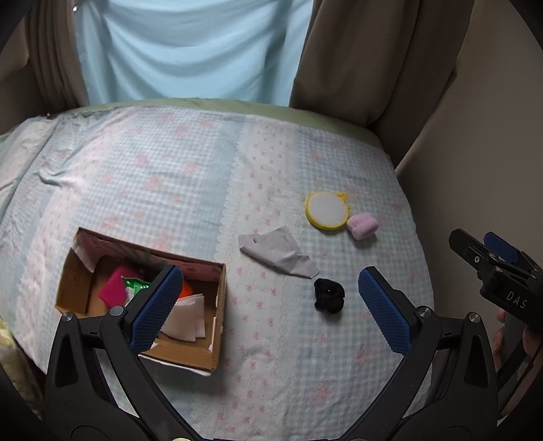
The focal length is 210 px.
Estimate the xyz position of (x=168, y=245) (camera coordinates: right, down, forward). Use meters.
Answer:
(-0.220, 0.080, 0.405)

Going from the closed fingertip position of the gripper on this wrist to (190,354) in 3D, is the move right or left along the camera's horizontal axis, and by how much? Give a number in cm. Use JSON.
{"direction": "left", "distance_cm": 12.5}

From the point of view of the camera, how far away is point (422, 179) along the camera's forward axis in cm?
68.2

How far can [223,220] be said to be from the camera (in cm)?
45.7

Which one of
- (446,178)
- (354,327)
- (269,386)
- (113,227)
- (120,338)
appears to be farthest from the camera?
(446,178)

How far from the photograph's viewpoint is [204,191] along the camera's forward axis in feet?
1.60

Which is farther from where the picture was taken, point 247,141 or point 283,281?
point 247,141

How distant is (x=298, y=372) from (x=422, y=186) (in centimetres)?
77.9

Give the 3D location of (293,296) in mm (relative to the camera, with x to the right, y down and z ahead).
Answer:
(43, 176, 385)

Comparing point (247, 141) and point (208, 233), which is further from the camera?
point (247, 141)

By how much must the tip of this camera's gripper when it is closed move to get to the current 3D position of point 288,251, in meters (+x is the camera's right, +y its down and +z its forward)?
(0.035, 0.058, 0.304)

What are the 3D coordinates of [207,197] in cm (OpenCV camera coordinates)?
(-15.3, -2.4, 48.2)

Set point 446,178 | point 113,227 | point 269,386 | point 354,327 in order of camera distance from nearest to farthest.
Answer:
point 269,386 < point 354,327 < point 113,227 < point 446,178

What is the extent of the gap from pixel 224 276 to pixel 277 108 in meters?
0.66

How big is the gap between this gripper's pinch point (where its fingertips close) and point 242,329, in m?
0.28

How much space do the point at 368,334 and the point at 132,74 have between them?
1.44 m

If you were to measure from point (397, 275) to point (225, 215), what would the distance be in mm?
440

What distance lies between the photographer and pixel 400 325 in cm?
6.5

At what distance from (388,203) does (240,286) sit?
47.1 cm

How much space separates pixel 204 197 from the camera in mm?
481

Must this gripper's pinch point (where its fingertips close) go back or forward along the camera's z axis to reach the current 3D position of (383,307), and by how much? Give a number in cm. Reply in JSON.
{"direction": "back", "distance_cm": 4.9}

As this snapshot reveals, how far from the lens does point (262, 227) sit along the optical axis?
462 mm

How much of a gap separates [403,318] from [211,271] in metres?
0.31

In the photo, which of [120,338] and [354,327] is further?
[354,327]

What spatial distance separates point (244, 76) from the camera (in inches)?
33.61

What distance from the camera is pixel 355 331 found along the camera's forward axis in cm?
34.8

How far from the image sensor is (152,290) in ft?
0.27
